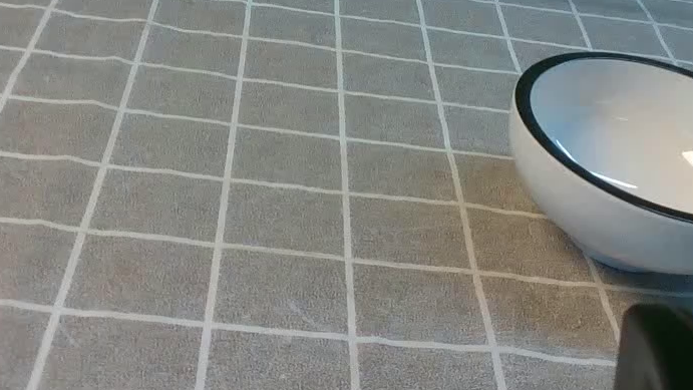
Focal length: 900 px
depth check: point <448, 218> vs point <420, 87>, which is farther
point <420, 87>
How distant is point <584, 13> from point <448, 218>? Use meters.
0.232 m
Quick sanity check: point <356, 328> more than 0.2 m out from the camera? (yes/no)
yes
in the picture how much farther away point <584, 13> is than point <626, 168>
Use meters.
0.162 m
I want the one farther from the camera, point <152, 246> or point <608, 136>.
point <608, 136>
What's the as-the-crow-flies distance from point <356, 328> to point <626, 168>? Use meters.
0.141 m
